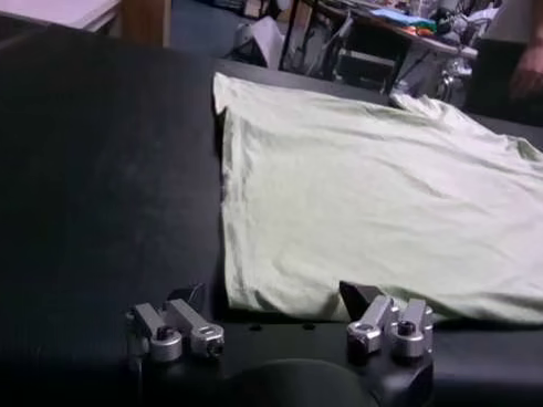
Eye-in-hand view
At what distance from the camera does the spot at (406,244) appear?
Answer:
About 12.4 inches from the camera.
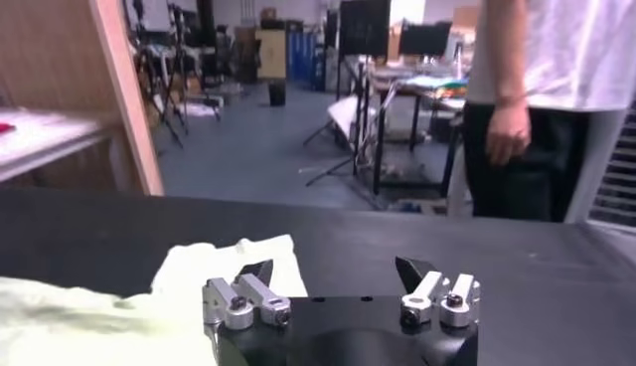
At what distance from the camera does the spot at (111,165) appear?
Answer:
About 46.1 inches from the camera.
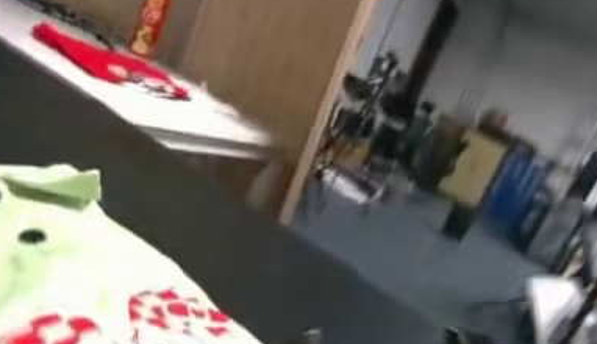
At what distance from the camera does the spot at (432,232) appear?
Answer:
About 129.3 inches from the camera.
